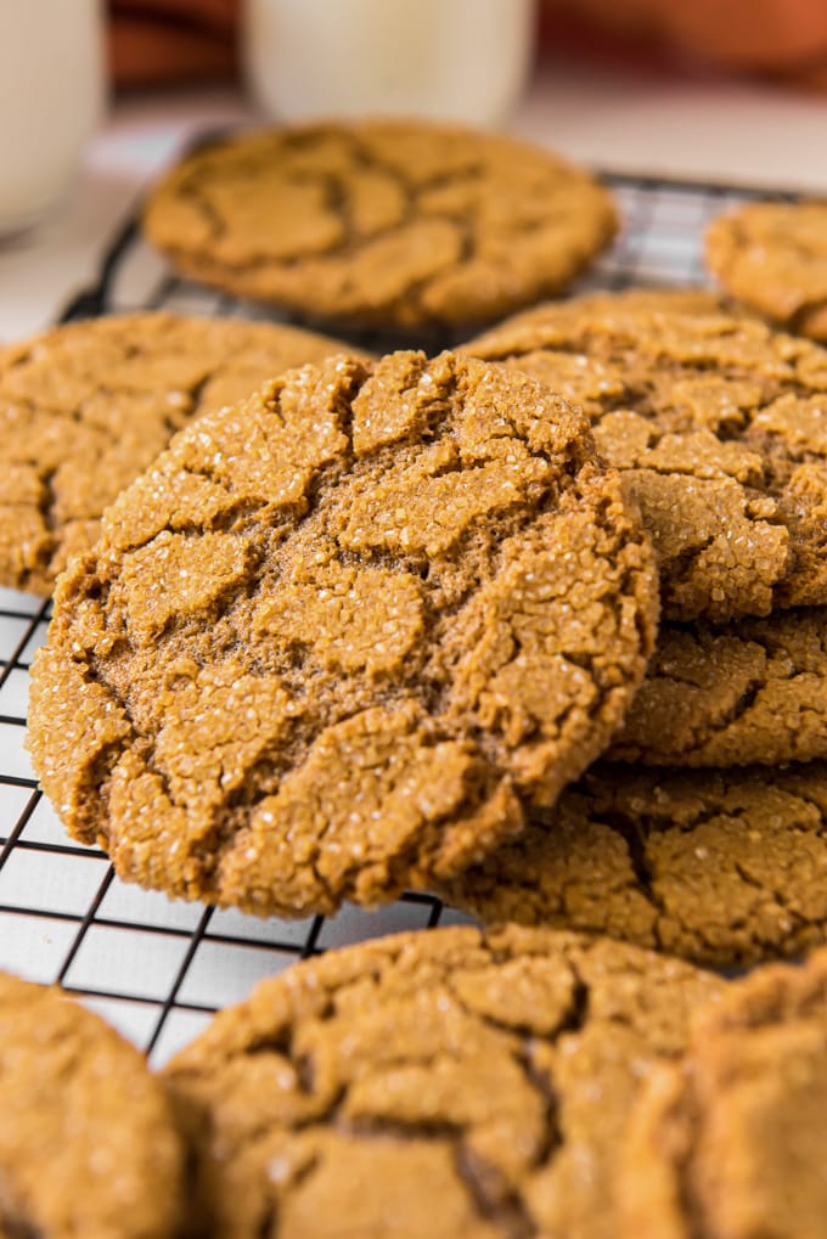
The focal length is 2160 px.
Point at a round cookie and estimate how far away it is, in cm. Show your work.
Location: (346, 636)
Edges: (58, 809), (609, 472)
Size in the image = sqrt((609 - 58)^2 + (809 - 472)^2) = 646 px
Physical size: about 7.7 cm
Depth = focal length * physical size / size in the image = 2160 * 7.7 / 646 = 25.7 cm
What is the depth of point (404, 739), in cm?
24.9
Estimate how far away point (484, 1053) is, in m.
0.225
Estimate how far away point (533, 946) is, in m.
0.239
